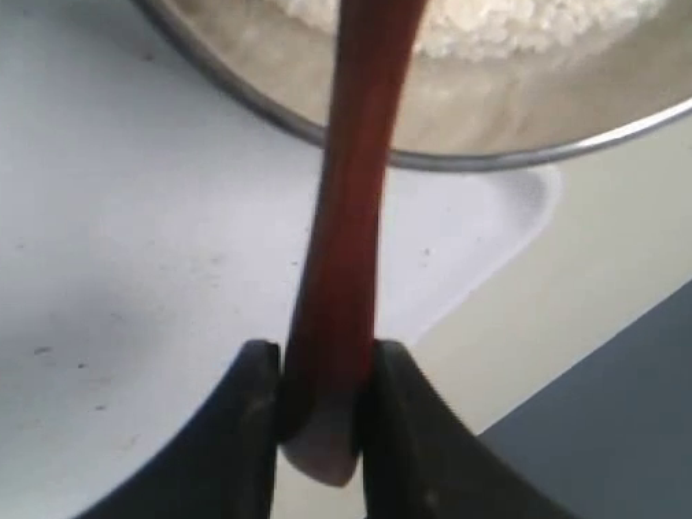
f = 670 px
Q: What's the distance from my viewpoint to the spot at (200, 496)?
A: 72 mm
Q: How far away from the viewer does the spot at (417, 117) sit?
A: 110 mm
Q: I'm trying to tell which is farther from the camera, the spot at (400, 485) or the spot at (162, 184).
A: the spot at (162, 184)
